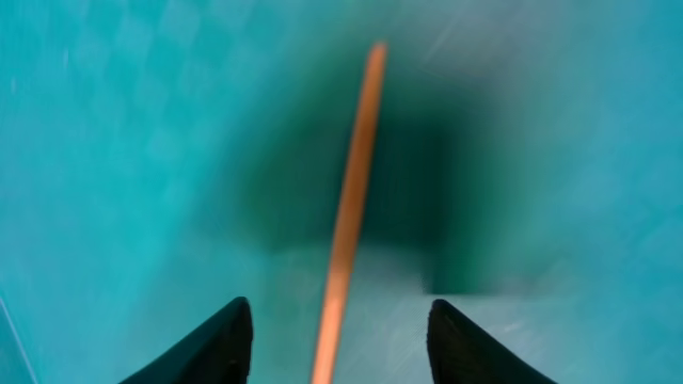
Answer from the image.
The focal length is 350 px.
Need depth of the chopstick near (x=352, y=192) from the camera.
I'd say 10.5 centimetres.
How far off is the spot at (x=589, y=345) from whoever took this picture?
It's roughly 10.0 centimetres from the lens.
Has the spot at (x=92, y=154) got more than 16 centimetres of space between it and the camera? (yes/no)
No.
